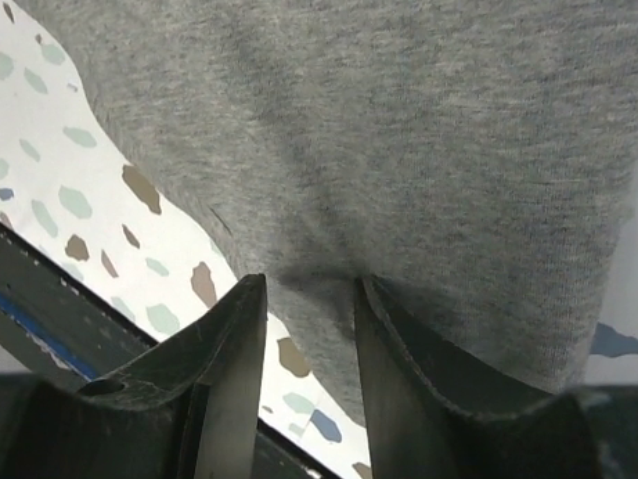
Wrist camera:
Camera distance of pixel (457, 234)?
around 12.7 cm

farther from camera: pixel (407, 460) or pixel (415, 202)?
pixel (415, 202)

So how far away from us is pixel (624, 35) in this picture?
around 8.9 cm

Give the depth of pixel (522, 208) relative to the camera.
around 11.4 cm

Which is nearer in depth, pixel (375, 32) or pixel (312, 371)?
pixel (375, 32)

